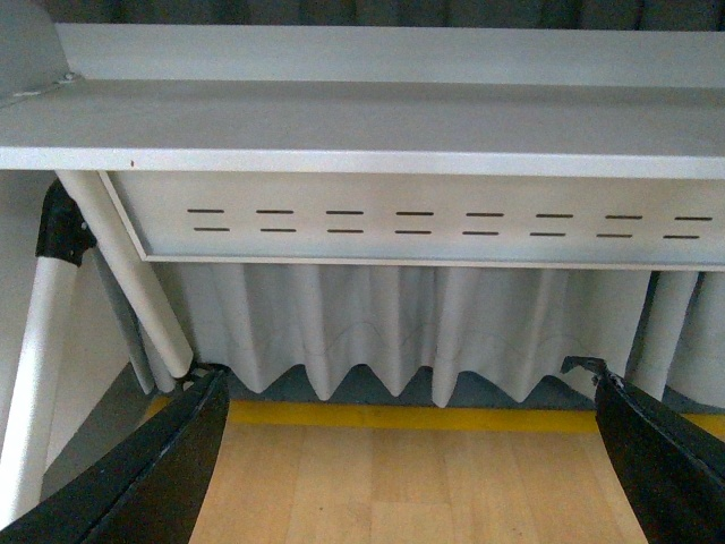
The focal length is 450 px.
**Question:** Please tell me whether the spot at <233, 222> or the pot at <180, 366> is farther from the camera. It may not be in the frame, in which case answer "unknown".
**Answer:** unknown

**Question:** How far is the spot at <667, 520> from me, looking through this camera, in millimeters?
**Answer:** 78

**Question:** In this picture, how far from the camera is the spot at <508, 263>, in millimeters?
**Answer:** 603

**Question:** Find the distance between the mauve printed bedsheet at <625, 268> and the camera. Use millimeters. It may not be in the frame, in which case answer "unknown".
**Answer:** unknown

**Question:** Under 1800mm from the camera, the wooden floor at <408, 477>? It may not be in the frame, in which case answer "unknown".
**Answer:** yes

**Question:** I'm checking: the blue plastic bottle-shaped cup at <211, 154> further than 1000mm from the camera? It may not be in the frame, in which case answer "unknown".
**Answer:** unknown

